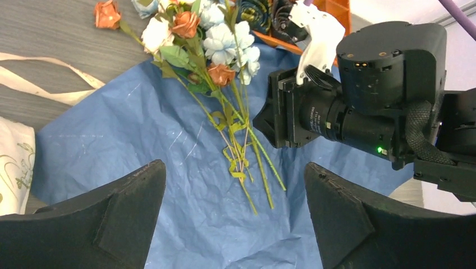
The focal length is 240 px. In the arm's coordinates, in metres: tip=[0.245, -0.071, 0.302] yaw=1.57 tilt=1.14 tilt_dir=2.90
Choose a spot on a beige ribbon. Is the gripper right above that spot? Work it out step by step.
Beige ribbon: at (12, 80)
Spot straight below the gripper: (155, 179)
Gap right in the picture ≈ -0.201 m
Gap up in the picture ≈ 0.132 m
Picture right, in the arm's axes = (cos(yaw), sin(yaw)) = (cos(1.57), sin(1.57)) = (0.001, 1.000)
Picture up, in the arm's axes = (-sin(yaw), cos(yaw)) = (-1.000, 0.001)
Move = gap right × picture right + gap up × picture up = -0.201 × (0.001, 1.000) + 0.132 × (-1.000, 0.001) = (-0.132, -0.201) m
Target = tip + move = (0.245, -0.071) + (-0.132, -0.201) = (0.113, -0.272) m
Length of the move = √((-0.132)² + (-0.201)²) = 0.240 m
Lined up (within 0.02 m)? 0.240 ≥ 0.02, so no
